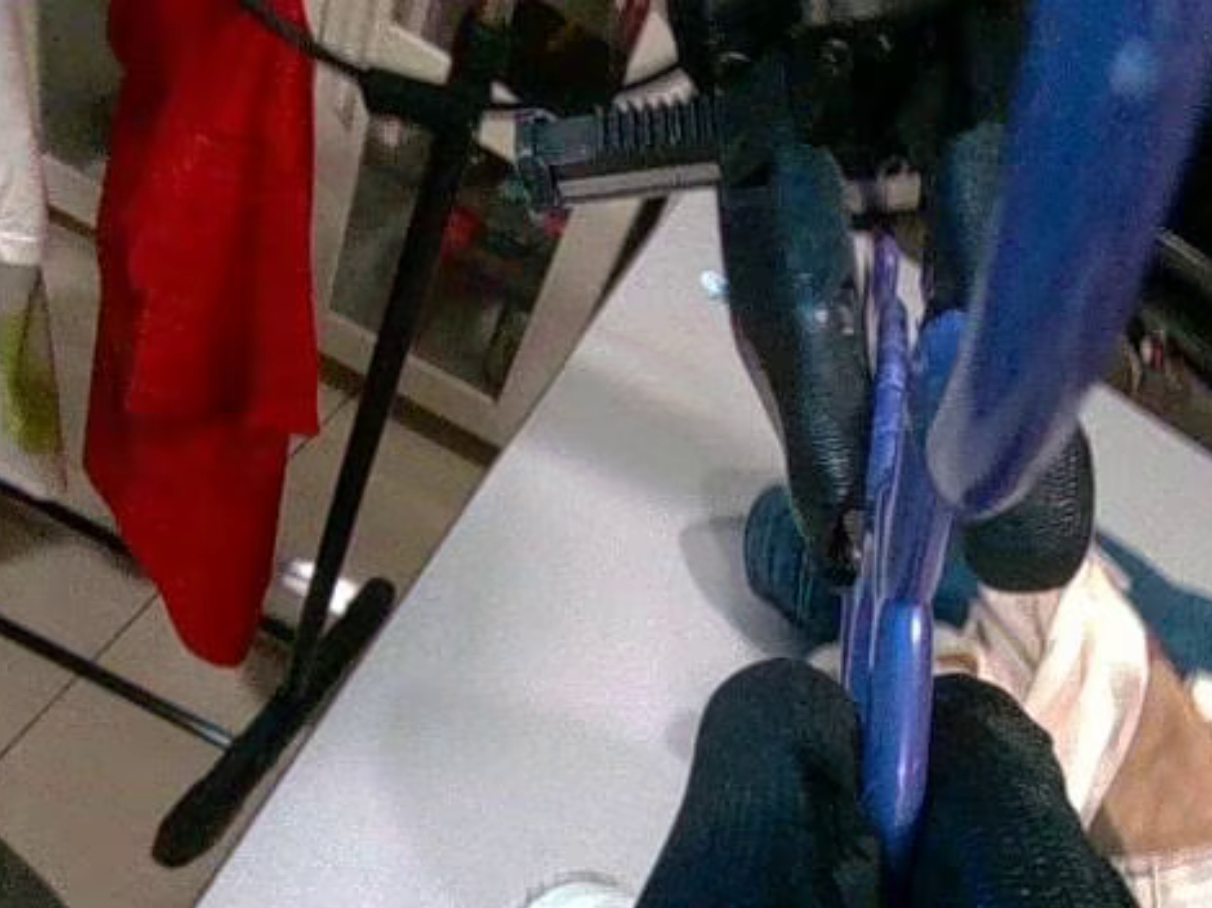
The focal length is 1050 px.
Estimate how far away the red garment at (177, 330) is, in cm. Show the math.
True size ~ 15.3 cm
Endpoints: (95, 326), (317, 338)
Size in the image = sqrt((317 - 95)**2 + (338 - 326)**2) = 222 px
Distance = focal length * true size / size in the image = 1050 * 15.3 / 222 = 72.4 cm
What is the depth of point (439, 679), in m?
0.359
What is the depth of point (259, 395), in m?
0.739
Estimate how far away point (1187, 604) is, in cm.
57.7
